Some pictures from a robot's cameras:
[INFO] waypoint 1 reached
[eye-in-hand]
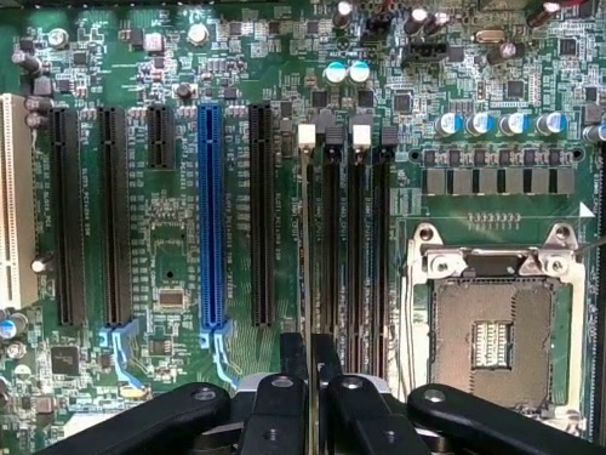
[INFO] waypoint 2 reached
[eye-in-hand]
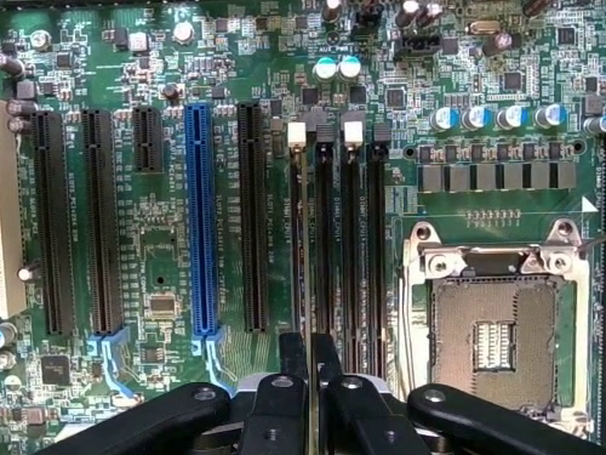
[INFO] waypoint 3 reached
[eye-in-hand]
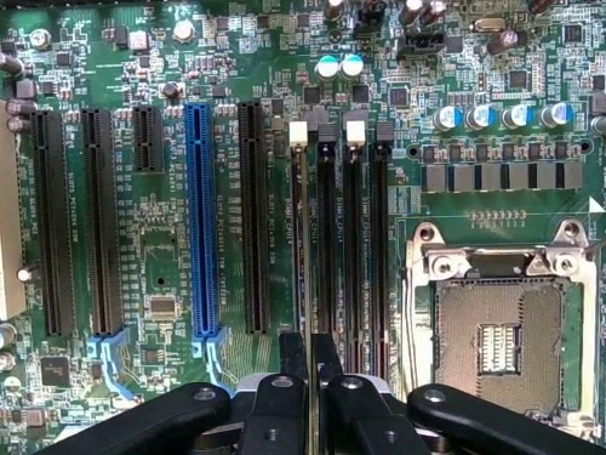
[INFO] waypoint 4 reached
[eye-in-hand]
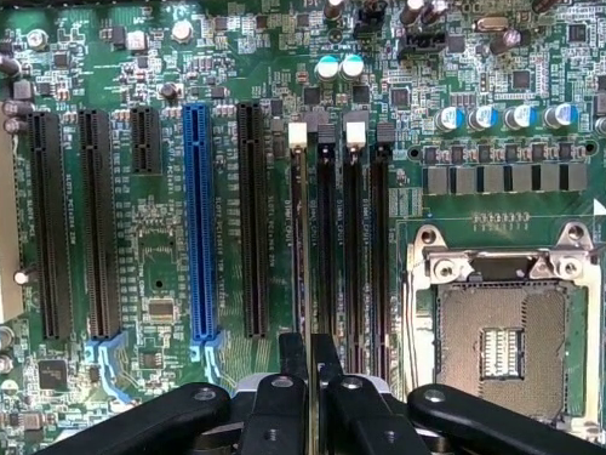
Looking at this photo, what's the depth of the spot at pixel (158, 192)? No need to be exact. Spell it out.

nineteen centimetres

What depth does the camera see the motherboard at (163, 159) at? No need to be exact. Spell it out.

nineteen centimetres

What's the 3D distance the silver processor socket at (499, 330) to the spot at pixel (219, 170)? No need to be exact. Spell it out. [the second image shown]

thirteen centimetres

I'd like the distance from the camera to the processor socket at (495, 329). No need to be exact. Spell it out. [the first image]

twenty-one centimetres

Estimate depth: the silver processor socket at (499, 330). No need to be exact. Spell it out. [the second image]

twenty centimetres

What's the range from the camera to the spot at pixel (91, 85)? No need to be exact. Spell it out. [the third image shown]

eighteen centimetres

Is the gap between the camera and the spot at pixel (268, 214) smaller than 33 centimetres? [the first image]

yes

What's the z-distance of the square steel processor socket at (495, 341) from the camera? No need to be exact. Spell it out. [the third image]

twenty centimetres

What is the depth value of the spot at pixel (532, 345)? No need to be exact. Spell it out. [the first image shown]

twenty-one centimetres

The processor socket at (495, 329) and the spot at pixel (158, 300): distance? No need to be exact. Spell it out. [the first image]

fourteen centimetres

